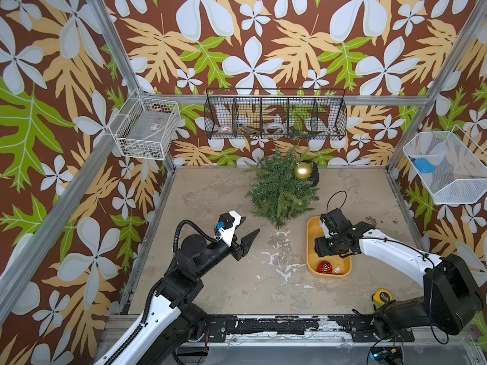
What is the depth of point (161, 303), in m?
0.504
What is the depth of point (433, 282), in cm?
42.8
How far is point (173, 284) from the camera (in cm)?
53.2
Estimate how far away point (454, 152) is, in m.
0.826
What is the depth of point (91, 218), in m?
0.702
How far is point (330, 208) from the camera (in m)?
1.069
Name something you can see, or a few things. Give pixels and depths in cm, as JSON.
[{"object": "white mesh basket", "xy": [463, 174], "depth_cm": 79.2}, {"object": "white wire basket", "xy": [145, 127], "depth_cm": 87.0}, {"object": "black wire basket", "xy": [305, 114], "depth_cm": 99.1}, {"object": "black mounting rail", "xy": [273, 328], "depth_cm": 76.4}, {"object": "blue object in basket", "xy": [422, 164], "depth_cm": 87.7}, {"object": "yellow tape measure", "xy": [379, 296], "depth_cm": 80.1}]
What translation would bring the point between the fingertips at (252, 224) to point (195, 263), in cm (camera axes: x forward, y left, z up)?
-15.5, 12.0, -6.8
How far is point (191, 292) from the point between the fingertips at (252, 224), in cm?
24.3
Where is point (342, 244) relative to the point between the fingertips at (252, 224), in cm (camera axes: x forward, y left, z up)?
-2.9, -26.1, -5.6
